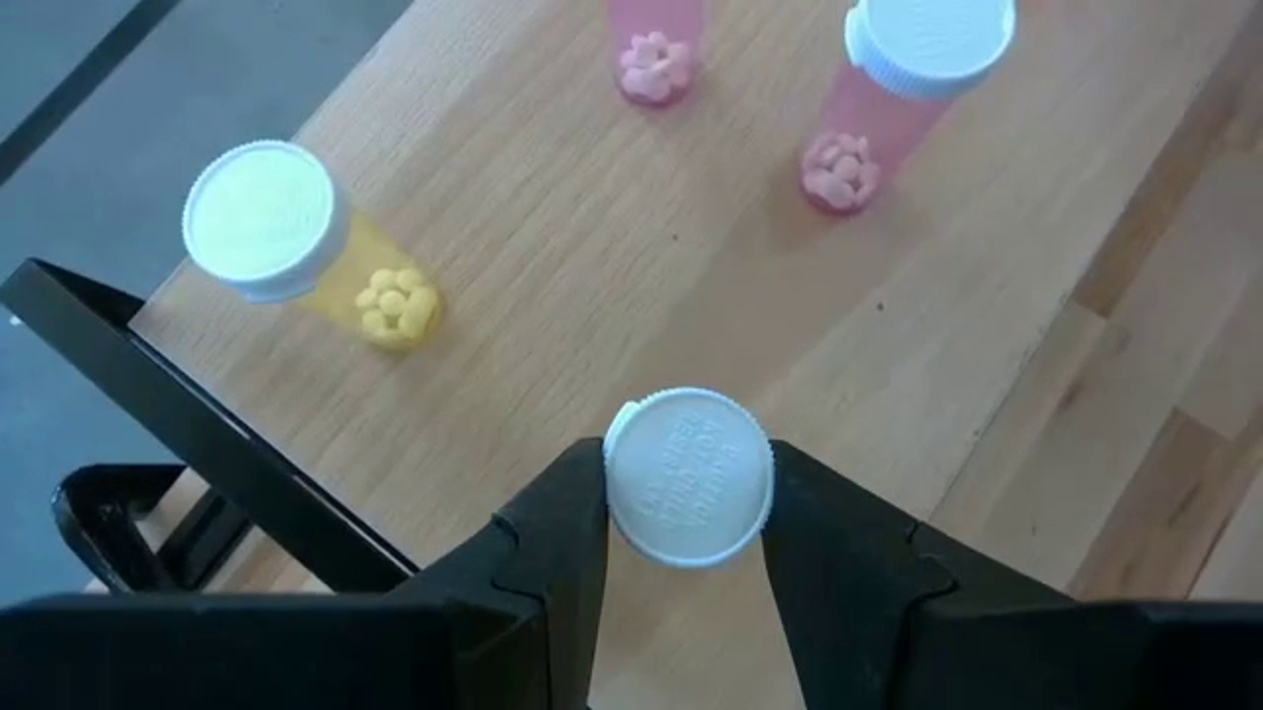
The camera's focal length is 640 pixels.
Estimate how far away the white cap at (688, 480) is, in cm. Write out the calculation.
Real span: about 2.5 cm
Opposite edges: (688, 387), (688, 567)
Apparent span = 567 - 387 = 180 px
Depth = focal length * real span / apparent span = 640 * 2.5 / 180 = 8.9 cm
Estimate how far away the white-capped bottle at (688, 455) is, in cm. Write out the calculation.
Real span: about 2.5 cm
Opposite edges: (688, 387), (688, 567)
Apparent span = 567 - 387 = 180 px
Depth = focal length * real span / apparent span = 640 * 2.5 / 180 = 8.9 cm
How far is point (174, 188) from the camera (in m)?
1.248
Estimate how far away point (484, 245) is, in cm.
16.7
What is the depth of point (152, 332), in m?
0.167
